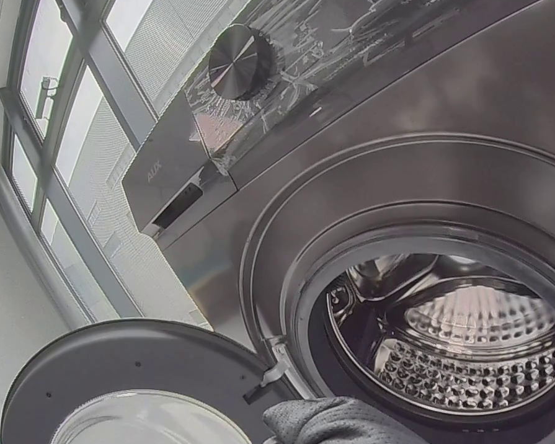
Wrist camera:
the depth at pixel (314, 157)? Approximately 25.8 centimetres.
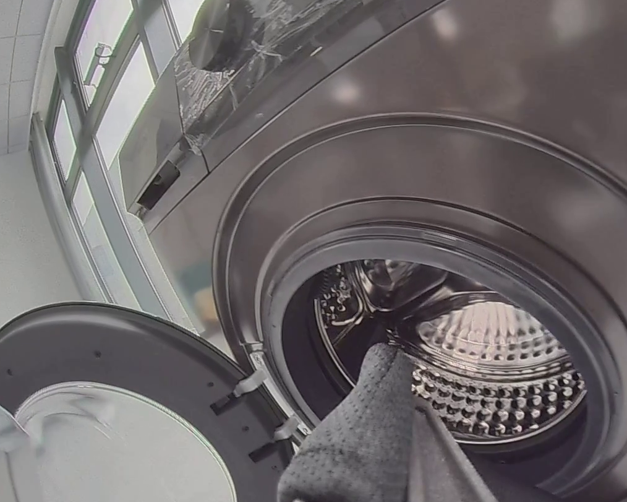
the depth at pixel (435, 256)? Approximately 18.4 centimetres.
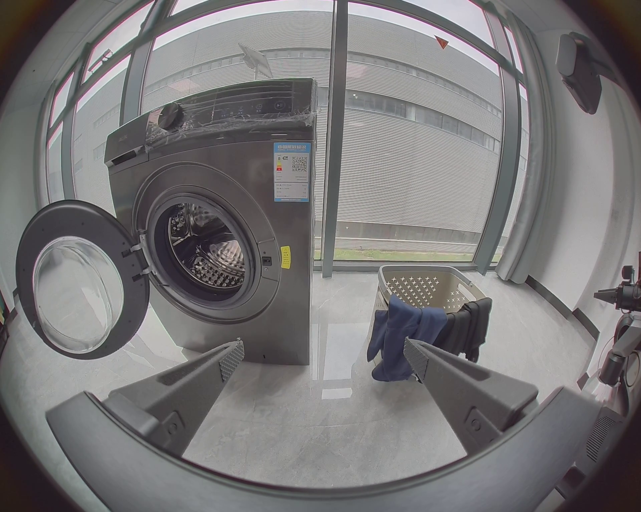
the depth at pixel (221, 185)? Approximately 31.3 centimetres.
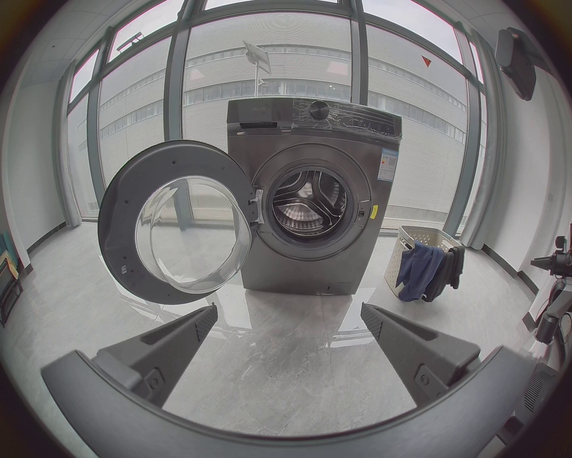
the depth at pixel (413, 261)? Approximately 59.3 centimetres.
